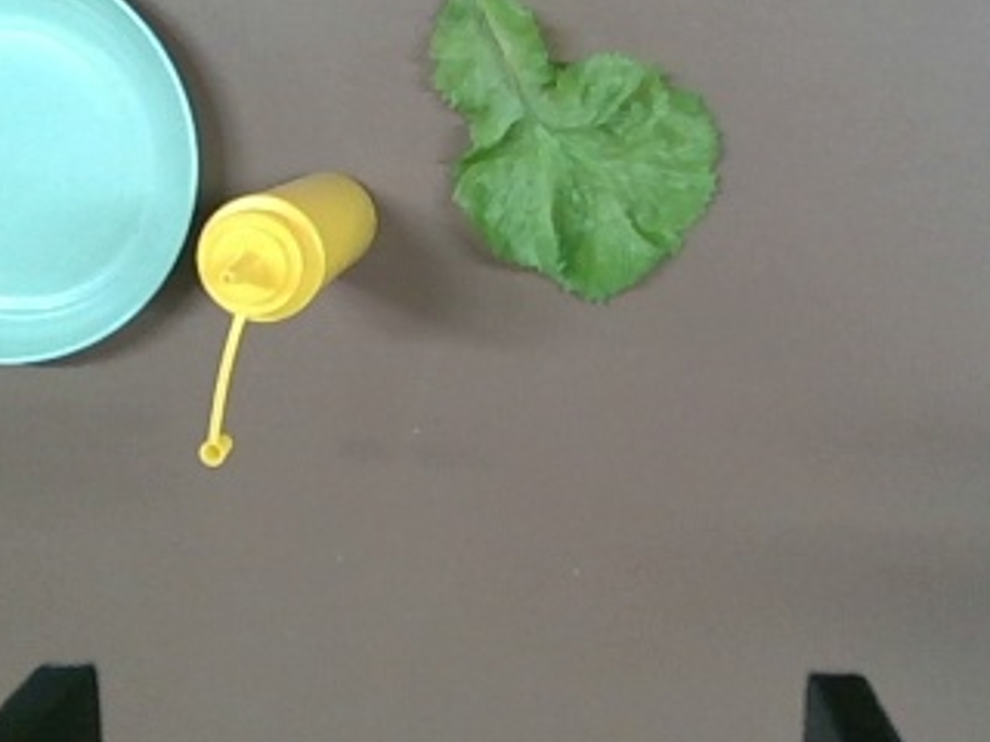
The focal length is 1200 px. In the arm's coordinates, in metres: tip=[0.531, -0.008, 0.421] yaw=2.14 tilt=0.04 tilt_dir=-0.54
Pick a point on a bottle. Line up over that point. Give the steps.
Bottle: at (279, 261)
Going straight down, the gripper lands at: (544, 275)
Gap right in the image ≈ -0.091 m
Gap up in the image ≈ 0.026 m
Image right, in the arm's axes = (cos(yaw), sin(yaw)) = (cos(2.14), sin(2.14)) = (-0.539, 0.842)
Image up, in the arm's axes = (-sin(yaw), cos(yaw)) = (-0.842, -0.539)
Move = gap right * image right + gap up * image up = -0.091 * (-0.539, 0.842) + 0.026 * (-0.842, -0.539) = (0.027, -0.091) m
Goal = tip + move = (0.531, -0.008) + (0.027, -0.091) = (0.558, -0.099) m
Length of the move = sqrt(0.027^2 + (-0.091)^2) = 0.095 m
Lined up before the move (within 0.02 m)? 0.095 >= 0.02, so no
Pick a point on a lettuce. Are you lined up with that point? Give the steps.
Lettuce: at (576, 146)
Going straight down, the gripper lands at: (544, 275)
Gap right in the image ≈ 0.016 m
Gap up in the image ≈ 0.061 m
Image right, in the arm's axes = (cos(yaw), sin(yaw)) = (cos(2.14), sin(2.14)) = (-0.539, 0.842)
Image up, in the arm's axes = (-sin(yaw), cos(yaw)) = (-0.842, -0.539)
Move = gap right * image right + gap up * image up = 0.016 * (-0.539, 0.842) + 0.061 * (-0.842, -0.539) = (-0.060, -0.019) m
Goal = tip + move = (0.531, -0.008) + (-0.060, -0.019) = (0.471, -0.027) m
Length of the move = sqrt((-0.060)^2 + (-0.019)^2) = 0.063 m
Lined up (within 0.02 m)? 0.063 >= 0.02, so no
